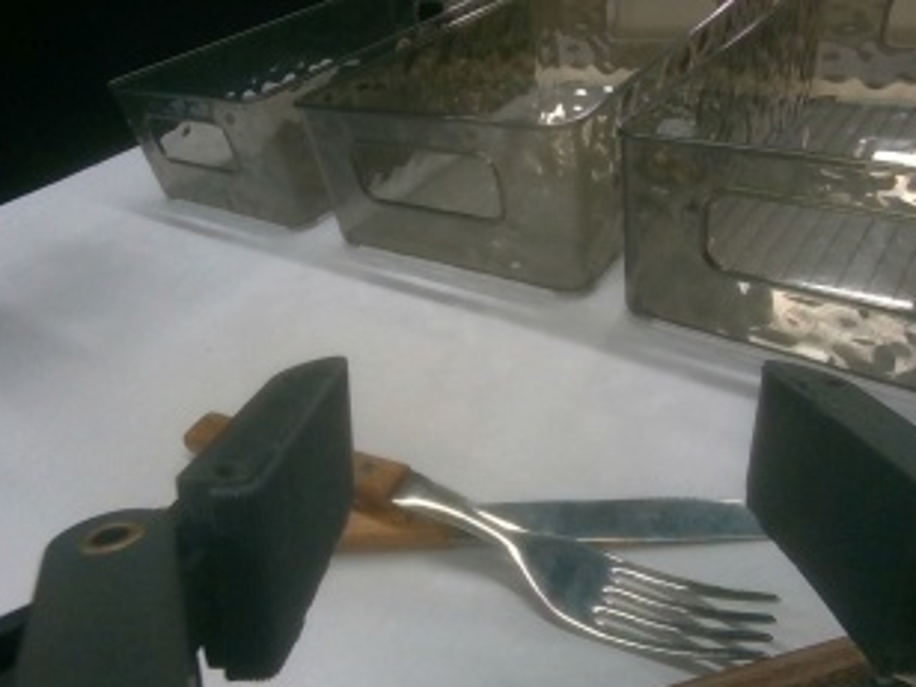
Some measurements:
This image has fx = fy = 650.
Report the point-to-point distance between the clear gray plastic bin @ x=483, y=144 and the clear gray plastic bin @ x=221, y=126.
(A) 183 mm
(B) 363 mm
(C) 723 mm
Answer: A
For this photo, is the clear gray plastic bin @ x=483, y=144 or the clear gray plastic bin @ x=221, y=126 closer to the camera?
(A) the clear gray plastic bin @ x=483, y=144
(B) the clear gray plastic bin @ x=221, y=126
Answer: A
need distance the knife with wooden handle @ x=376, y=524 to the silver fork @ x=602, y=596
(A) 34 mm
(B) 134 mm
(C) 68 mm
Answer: C
